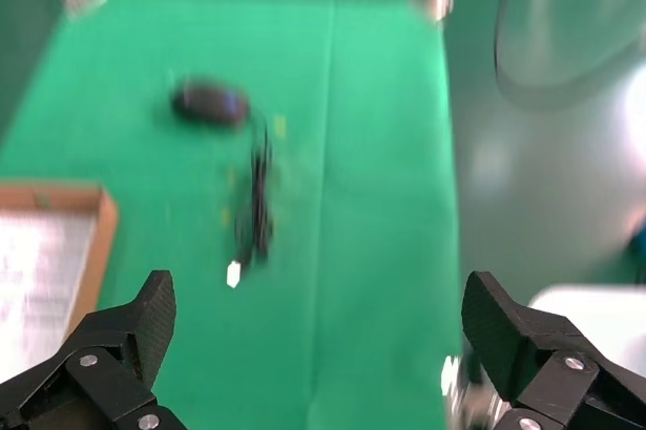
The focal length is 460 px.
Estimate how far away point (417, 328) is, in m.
0.435
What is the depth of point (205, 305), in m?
0.452
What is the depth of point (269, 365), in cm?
43.0
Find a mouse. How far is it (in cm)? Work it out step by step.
Position in the image: (209, 102)
Opposite edges: (173, 94), (249, 111)
Size in pixels = sqrt((249 - 173)^2 + (111 - 94)^2) = 78 px
Real size ≈ 8.9 cm
Depth = focal length * real size / size in pixels = 460 * 8.9 / 78 = 52.5 cm
